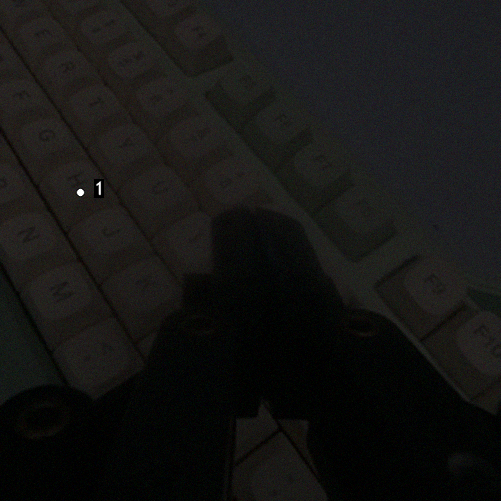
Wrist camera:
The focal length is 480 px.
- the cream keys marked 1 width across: 16 mm
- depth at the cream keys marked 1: 135 mm
